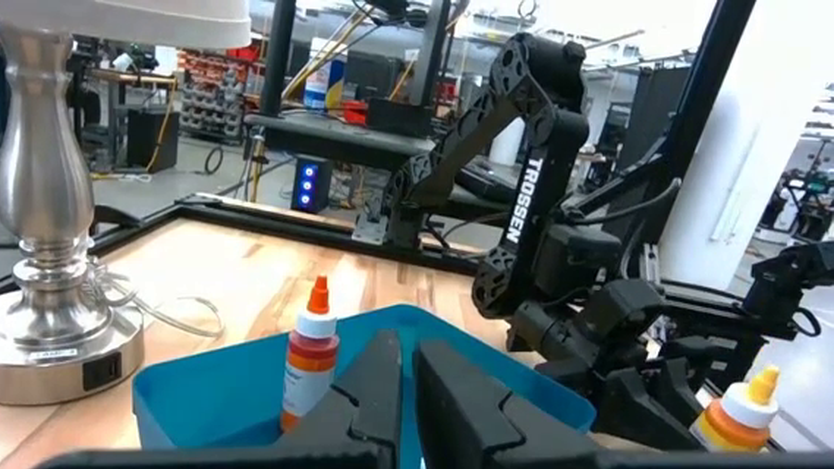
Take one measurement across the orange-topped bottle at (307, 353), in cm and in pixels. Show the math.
Real size ≈ 3.4 cm
Endpoints: (288, 351), (336, 358)
Apparent size = √((336 − 288)² + (358 − 351)²) = 49 px
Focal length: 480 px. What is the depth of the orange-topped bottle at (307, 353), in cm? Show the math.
Depth = focal length × real size ÷ apparent size = 480 × 3.4 ÷ 49 = 33.3 cm
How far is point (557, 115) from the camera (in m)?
0.464
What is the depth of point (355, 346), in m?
0.422
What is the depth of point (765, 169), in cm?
318.9
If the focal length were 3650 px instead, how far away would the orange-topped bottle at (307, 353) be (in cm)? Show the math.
Depth = focal length × real size ÷ apparent size = 3650 × 3.4 ÷ 49 = 253.3 cm
